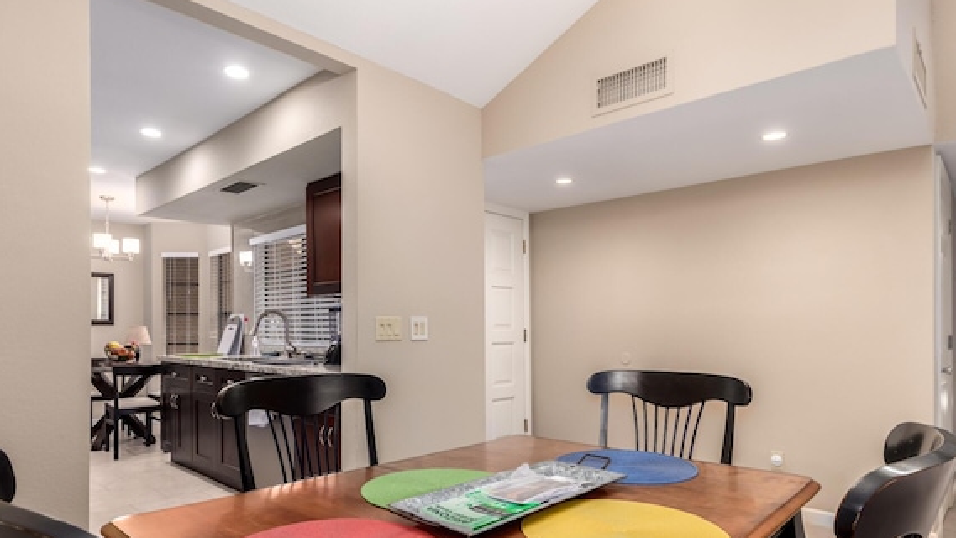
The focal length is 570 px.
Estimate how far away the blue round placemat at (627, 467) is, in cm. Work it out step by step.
Opposite edges: (556, 459), (696, 473)
Real span ~ 37.8 cm
Span in the image = sqrt((696 - 556)**2 + (473 - 459)**2) = 141 px
Distance = focal length * real span / span in the image = 570 * 37.8 / 141 = 152.8 cm
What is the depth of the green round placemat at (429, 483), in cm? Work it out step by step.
Opposite edges: (372, 505), (480, 470)
Real span ~ 26.9 cm
Span in the image = sqrt((480 - 372)**2 + (505 - 470)**2) = 114 px
Distance = focal length * real span / span in the image = 570 * 26.9 / 114 = 134.5 cm
